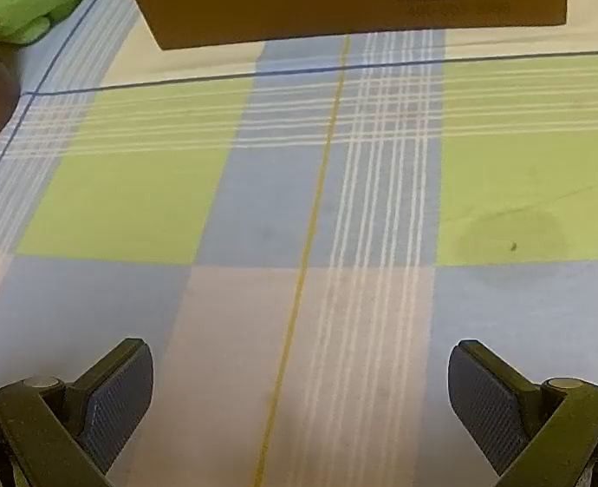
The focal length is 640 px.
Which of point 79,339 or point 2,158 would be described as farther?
point 2,158

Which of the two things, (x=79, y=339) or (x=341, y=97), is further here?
(x=341, y=97)

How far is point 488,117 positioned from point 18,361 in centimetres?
34.4

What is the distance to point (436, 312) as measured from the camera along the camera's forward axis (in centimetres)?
33.7

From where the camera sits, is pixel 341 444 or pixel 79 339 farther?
pixel 79 339

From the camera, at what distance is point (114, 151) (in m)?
0.48

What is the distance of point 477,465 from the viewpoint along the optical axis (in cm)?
28.4

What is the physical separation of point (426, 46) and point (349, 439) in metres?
0.29

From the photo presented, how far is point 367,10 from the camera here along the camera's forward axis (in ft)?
1.52

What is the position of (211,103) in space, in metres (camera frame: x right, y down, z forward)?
(-0.067, -0.106, 0.482)

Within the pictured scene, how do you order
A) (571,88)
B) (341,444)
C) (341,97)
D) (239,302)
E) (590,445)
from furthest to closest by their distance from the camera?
(341,97)
(571,88)
(239,302)
(341,444)
(590,445)

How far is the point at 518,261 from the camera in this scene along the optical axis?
0.34m

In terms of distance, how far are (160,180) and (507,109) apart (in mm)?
243

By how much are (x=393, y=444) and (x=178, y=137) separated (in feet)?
0.91

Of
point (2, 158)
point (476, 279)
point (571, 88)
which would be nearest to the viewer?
point (476, 279)

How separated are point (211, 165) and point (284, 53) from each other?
0.392ft

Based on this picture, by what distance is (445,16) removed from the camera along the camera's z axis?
453mm

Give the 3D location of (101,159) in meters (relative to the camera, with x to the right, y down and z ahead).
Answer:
(-0.151, -0.063, 0.478)

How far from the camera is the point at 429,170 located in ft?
1.29

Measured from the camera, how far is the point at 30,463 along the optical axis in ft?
0.22

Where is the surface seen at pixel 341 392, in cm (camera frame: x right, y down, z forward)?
(2.1, 7.6, 32.4)

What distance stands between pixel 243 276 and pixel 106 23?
34.9 cm

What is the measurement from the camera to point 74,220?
17.54 inches
